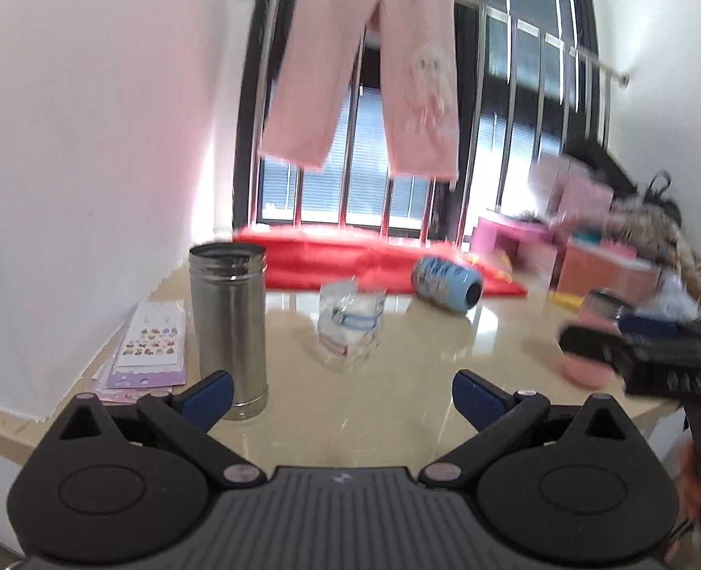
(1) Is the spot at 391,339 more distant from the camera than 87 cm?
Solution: No.
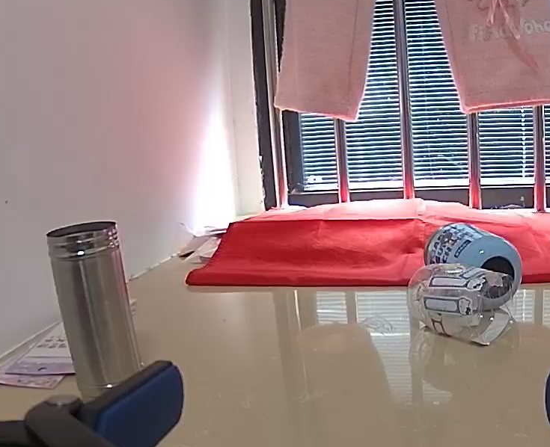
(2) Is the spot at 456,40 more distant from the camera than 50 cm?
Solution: Yes.
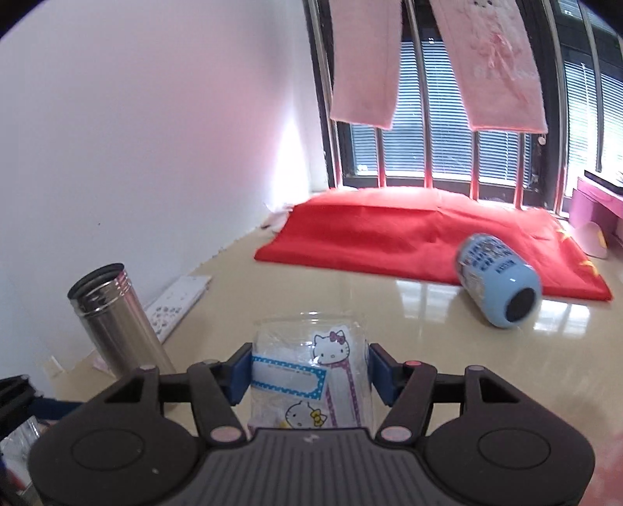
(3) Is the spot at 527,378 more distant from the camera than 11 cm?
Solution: Yes.
